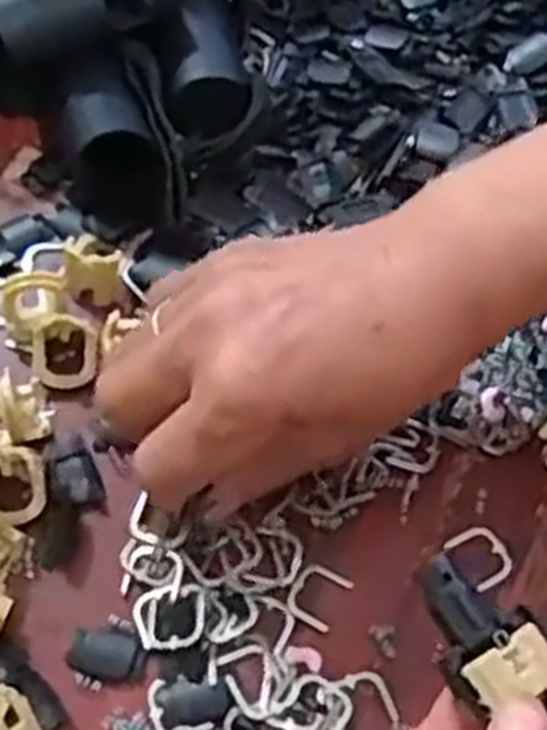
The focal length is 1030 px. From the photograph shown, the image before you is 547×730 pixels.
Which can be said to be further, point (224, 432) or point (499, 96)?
point (499, 96)

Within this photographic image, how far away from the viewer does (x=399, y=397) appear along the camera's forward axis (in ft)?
0.944

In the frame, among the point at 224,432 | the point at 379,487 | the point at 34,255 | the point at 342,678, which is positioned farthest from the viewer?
the point at 34,255

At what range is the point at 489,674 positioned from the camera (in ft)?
0.770

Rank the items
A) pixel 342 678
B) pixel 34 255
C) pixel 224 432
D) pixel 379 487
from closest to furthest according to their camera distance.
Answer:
pixel 224 432, pixel 342 678, pixel 379 487, pixel 34 255

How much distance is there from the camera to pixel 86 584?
318mm

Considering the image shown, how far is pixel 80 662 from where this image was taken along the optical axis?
0.305m

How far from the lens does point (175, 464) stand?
0.941 ft

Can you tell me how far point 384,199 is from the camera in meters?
0.374

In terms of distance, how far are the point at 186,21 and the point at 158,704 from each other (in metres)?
0.237

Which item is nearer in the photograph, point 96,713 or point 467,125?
point 96,713

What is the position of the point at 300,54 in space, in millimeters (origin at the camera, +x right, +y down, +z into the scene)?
(10, -119, 402)

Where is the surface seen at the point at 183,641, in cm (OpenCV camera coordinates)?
(-2.7, 8.2, 30.3)

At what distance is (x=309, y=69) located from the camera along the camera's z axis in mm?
392

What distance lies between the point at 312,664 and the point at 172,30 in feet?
0.745

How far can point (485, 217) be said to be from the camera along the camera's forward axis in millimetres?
284

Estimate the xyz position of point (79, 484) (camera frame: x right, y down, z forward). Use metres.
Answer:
(-0.063, 0.039, 0.330)

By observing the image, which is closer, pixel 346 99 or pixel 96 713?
pixel 96 713

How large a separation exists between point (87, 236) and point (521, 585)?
0.622ft

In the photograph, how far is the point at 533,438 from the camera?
13.55 inches

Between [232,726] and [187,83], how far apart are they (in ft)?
0.716

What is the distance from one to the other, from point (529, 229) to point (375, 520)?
106mm

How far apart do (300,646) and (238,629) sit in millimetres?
19
